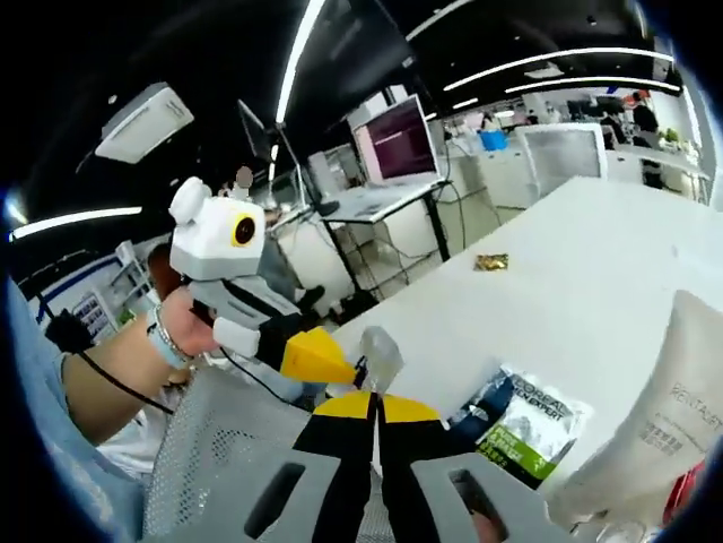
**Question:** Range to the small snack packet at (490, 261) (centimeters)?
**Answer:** Its depth is about 40.4 cm.

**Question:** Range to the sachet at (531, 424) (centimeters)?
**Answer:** Its depth is about 15.1 cm.

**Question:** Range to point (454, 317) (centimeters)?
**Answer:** Its depth is about 32.4 cm.

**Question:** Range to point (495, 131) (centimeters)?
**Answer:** Its depth is about 215.6 cm.

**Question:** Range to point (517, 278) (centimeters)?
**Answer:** Its depth is about 33.6 cm.

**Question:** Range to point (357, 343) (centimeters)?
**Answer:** Its depth is about 35.5 cm.

